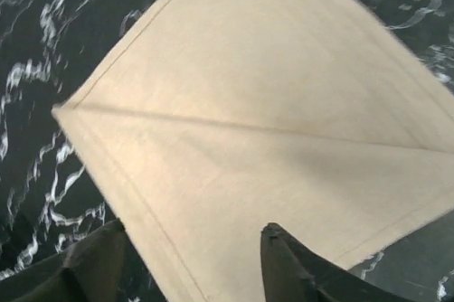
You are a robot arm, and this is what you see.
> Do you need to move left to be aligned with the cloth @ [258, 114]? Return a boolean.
false
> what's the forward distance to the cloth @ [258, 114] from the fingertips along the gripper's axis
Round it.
approximately 14 cm
